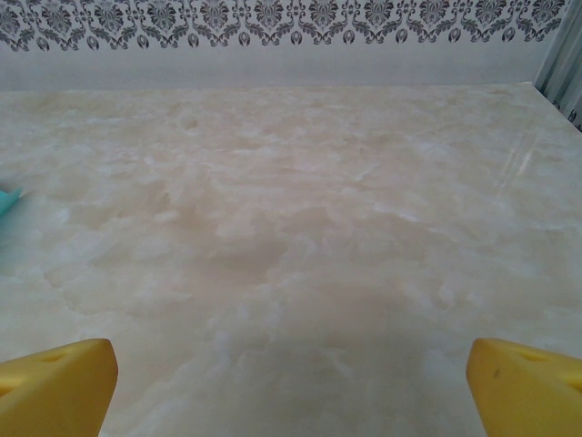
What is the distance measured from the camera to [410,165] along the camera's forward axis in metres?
0.30

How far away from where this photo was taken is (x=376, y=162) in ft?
1.00

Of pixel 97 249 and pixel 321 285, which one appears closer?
pixel 321 285

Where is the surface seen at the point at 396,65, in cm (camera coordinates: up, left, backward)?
(18.7, -12.5, -42.4)

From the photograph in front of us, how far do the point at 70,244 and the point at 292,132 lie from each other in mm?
208

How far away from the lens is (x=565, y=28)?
39.1 cm

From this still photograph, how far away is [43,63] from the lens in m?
0.43

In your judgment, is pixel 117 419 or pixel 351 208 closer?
pixel 117 419

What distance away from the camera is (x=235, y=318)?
0.666ft

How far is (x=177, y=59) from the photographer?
425 mm

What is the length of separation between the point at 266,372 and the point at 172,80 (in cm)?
38.5

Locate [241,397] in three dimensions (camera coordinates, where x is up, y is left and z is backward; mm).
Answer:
(-85, 24, -173)

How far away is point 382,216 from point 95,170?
0.798 ft

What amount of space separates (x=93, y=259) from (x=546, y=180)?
344 millimetres

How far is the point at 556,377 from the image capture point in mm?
70

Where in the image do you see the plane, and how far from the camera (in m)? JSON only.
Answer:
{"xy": [7, 203], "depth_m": 0.267}

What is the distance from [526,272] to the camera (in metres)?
0.22

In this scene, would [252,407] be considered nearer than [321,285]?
Yes
